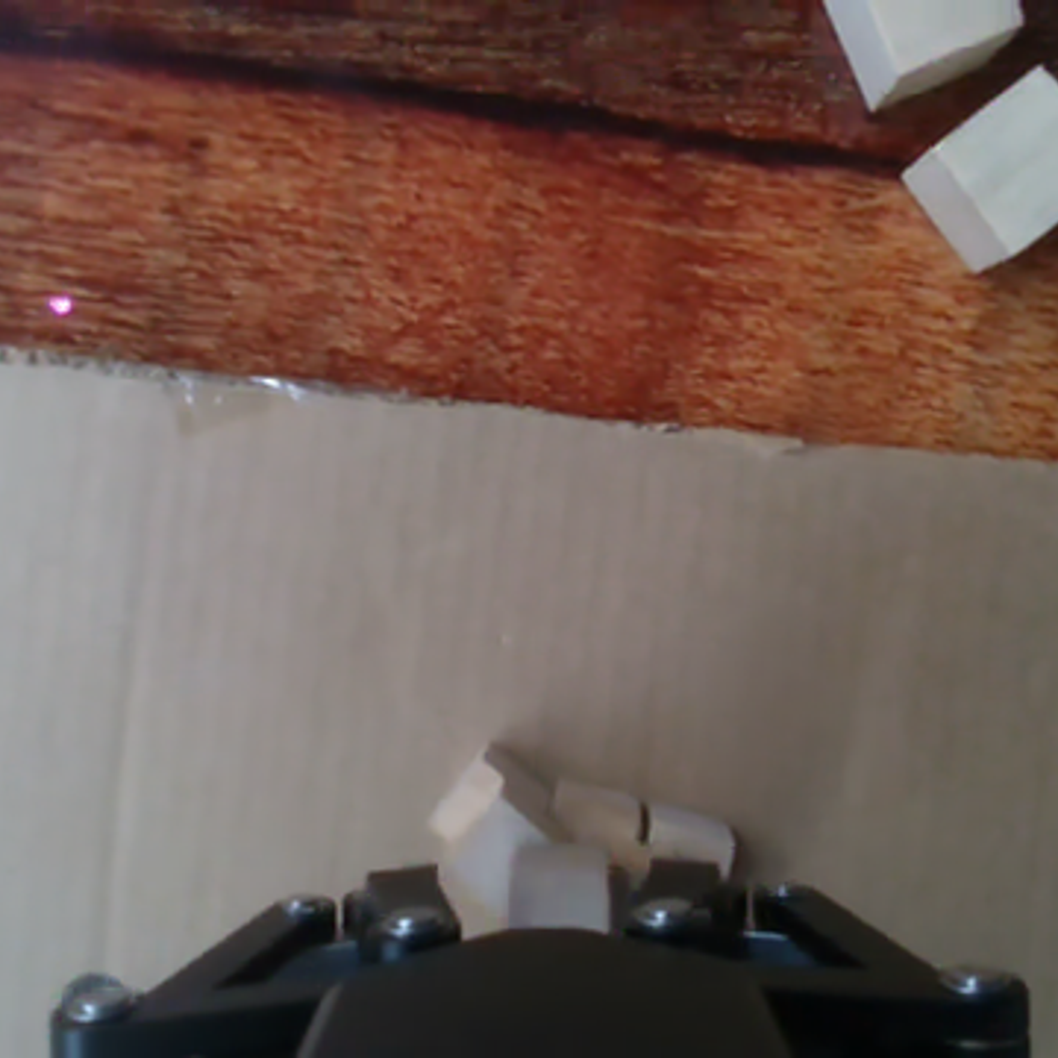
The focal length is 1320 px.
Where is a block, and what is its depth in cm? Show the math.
Location: (1021, 163)
Endpoints: (970, 117), (1051, 225)
Size in the image = √((1051 - 970)² + (225 - 117)²) = 135 px
Real size ≈ 3.0 cm
Depth = focal length × real size / size in the image = 1320 × 3.0 / 135 = 29.3 cm
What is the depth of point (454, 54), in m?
0.323
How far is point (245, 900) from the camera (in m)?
0.322
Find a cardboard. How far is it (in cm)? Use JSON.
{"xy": [74, 662], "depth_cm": 32.2}
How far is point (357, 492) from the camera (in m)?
0.321
